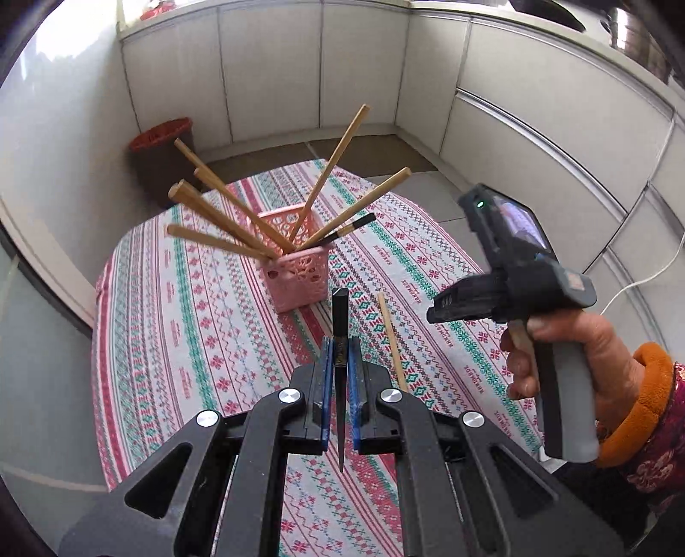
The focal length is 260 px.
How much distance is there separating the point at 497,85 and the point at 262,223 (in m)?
0.84

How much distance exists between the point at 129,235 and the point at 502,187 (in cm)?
103.3

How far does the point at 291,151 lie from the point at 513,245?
113.9cm

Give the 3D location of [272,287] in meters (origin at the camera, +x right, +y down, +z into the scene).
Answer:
(-0.073, 0.008, 0.270)

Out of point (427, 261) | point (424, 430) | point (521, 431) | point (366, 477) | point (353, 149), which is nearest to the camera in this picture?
point (424, 430)

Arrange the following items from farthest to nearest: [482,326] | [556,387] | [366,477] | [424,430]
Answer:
[482,326], [366,477], [556,387], [424,430]

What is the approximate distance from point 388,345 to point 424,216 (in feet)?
0.85

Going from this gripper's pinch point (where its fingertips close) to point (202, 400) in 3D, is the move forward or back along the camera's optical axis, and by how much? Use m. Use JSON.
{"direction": "forward", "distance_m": 0.112}

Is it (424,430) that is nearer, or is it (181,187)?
(424,430)

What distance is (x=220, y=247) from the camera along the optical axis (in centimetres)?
17.4

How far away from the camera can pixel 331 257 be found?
1.235 ft

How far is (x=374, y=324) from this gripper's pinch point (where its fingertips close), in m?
0.19

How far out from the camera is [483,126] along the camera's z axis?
68.8 centimetres

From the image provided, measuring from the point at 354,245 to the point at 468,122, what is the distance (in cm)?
75.7

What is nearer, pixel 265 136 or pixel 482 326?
pixel 482 326

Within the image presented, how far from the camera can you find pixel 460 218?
867 mm

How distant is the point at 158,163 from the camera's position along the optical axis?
26.31 inches

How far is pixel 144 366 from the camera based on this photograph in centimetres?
25.4

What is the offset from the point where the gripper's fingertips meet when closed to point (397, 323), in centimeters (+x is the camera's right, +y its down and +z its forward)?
(6.8, 1.8, 18.7)

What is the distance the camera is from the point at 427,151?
1068 mm

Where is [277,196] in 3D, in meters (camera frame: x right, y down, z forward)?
(-0.116, -0.149, 0.445)

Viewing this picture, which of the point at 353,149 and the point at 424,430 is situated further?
the point at 353,149

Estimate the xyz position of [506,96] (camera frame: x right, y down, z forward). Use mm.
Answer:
(504, -563, 544)

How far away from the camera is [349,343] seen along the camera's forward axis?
11.7cm

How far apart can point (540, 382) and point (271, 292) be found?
259 mm

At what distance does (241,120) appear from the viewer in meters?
0.92

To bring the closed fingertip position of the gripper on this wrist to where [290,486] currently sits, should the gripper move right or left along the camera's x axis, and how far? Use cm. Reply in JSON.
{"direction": "left", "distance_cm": 5.2}
